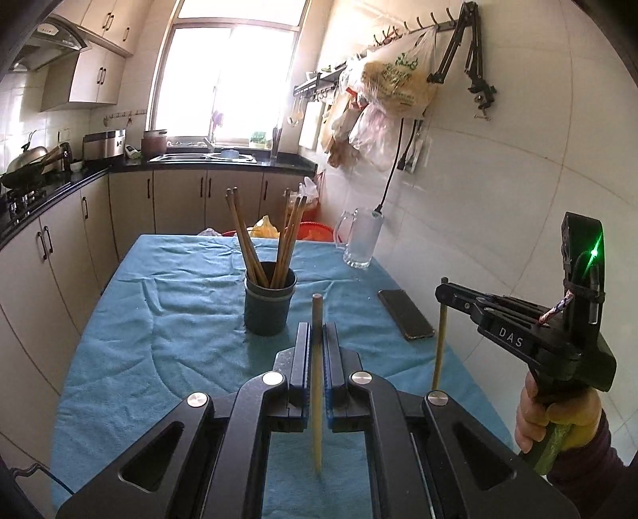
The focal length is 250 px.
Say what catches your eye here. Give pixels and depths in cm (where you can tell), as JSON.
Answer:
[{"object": "black phone", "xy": [405, 313], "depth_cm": 52.0}, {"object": "dark green cup", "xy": [269, 304], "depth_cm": 36.1}, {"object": "glass mug", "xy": [360, 239]}]

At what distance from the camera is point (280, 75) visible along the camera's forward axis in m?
1.618

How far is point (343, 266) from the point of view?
66.9 cm

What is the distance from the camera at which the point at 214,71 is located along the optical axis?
1431 millimetres

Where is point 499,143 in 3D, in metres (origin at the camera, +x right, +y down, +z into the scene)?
(0.435, -0.292, 0.412)

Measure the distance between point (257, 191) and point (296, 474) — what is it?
153.6 centimetres

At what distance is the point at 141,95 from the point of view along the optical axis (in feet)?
4.027

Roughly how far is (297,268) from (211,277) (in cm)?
21.0

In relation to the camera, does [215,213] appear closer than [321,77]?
No

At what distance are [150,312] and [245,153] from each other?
180.9 cm

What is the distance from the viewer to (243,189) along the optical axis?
1.477m

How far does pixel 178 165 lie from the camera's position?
49.29 inches

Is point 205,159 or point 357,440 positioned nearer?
point 357,440

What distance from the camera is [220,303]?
0.436 metres

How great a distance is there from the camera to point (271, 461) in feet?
0.709

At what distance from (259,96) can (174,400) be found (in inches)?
85.49

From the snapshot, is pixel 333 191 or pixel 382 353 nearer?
pixel 382 353

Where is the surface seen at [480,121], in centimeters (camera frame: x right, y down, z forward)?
(42.1, -37.4, 44.7)
